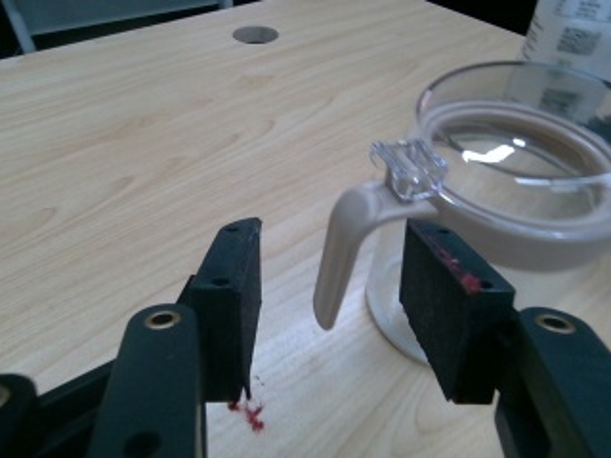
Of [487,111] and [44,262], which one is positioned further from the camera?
[44,262]

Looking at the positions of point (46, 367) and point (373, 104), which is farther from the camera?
point (373, 104)

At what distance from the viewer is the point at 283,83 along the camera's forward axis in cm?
37.0

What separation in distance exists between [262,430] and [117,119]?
0.851ft

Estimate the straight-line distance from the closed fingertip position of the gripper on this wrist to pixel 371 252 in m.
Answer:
0.127

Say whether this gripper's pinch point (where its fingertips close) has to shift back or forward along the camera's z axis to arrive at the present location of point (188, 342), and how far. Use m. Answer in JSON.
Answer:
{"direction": "back", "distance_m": 0.049}

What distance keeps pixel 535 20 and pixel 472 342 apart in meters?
0.300

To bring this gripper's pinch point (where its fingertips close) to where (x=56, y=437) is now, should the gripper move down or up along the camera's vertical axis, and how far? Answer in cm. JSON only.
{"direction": "down", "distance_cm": 2.3}

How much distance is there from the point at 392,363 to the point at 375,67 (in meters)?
0.303

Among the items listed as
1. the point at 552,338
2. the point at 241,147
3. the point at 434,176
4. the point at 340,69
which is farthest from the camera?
the point at 340,69

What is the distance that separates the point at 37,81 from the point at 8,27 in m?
1.328

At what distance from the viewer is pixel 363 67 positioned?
0.400m

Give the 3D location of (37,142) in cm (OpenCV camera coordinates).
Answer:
(-19.4, -6.3, 29.1)

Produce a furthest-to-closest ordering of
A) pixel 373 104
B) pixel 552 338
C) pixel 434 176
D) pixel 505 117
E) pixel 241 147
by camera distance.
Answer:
pixel 373 104
pixel 241 147
pixel 505 117
pixel 434 176
pixel 552 338

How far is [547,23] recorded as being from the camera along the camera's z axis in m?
0.279

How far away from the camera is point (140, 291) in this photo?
21.0 cm

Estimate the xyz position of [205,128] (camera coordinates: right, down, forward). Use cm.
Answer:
(-7.7, -7.7, 31.4)

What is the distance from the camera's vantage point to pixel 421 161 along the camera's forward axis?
0.430 feet

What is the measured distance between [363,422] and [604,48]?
0.272m

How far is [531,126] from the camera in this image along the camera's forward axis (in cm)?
17.1

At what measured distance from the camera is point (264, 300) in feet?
0.693

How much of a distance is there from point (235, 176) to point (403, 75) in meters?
0.212

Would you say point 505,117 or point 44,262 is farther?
point 44,262

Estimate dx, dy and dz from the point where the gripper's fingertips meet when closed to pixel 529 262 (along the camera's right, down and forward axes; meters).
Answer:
(0.064, 0.003, 0.017)

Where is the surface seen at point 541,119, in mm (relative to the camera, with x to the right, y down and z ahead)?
(95, -45, 170)

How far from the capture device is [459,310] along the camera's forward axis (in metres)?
0.075

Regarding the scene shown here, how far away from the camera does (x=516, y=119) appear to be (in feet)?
0.563
